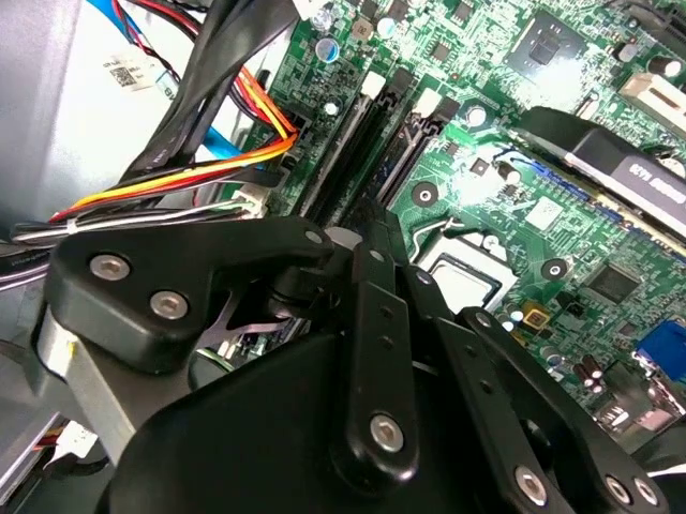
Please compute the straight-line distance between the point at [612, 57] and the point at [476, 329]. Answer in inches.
approx 5.0 in
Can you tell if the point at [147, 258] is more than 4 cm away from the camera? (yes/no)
yes
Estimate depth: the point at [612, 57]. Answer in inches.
I'd estimate 6.4 in.
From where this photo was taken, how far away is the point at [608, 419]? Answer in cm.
Around 24.0 cm.
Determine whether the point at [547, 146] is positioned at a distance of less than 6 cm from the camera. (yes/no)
no
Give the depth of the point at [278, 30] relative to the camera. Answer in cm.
Its depth is about 10.5 cm.
